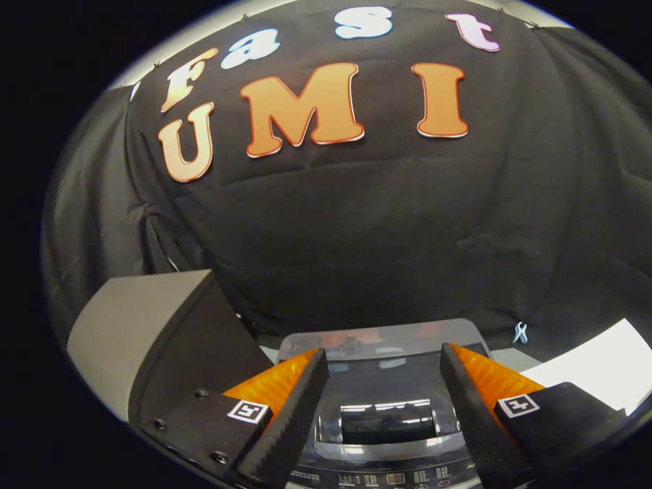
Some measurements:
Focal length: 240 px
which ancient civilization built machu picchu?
machu picchu was built by the inca.
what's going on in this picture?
a gripper with orange and black fingers is in front of a shiny dark appliance with a control panel, with colourful letters on a black cloth behind it.
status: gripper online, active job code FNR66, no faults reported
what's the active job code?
the active job code is FNR66.
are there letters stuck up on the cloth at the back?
yes, there are
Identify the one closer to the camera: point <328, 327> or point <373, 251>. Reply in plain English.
Point <373, 251>, I think.
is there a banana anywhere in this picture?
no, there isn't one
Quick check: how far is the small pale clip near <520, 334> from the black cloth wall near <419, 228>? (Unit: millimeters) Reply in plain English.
Looks like 969 mm.
